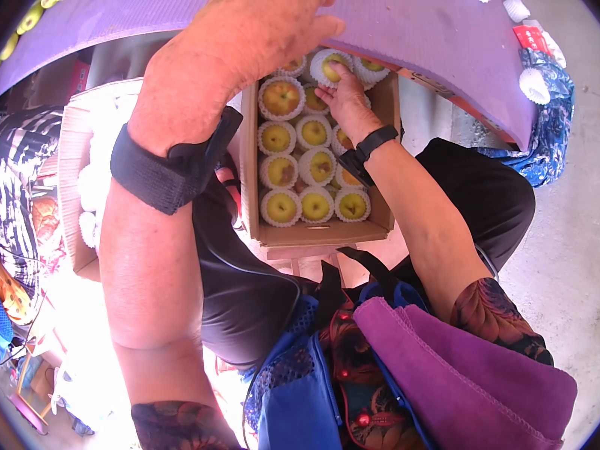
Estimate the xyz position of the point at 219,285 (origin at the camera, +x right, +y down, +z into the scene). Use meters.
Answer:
(-0.078, 0.058, 0.208)

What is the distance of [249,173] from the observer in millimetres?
377

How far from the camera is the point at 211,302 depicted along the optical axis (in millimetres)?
206

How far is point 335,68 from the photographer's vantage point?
32.2 centimetres

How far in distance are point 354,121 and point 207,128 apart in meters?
0.27

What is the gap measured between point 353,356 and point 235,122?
0.24 m

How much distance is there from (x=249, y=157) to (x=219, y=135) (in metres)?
0.23

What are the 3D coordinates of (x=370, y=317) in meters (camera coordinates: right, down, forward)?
(0.062, 0.082, 0.186)

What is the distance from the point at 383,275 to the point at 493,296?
8.84 inches

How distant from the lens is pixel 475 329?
0.14 meters

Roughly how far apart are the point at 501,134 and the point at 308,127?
15.76 inches

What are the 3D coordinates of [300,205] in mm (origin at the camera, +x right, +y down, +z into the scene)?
(0, -40, 488)

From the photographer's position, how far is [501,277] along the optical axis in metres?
0.45

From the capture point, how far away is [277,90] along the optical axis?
14.09 inches

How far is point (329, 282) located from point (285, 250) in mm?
348

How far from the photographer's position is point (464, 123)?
2.005ft

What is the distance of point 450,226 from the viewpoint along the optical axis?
0.769 ft

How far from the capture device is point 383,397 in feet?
0.46
